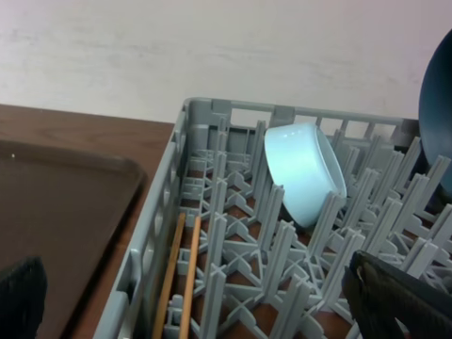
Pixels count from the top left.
Only counting the approach direction, the bowl @ (304, 169) is forward of the fingertip plane by 0.207 meters.
Relative to my fingers, the bowl @ (304, 169) is on my right.
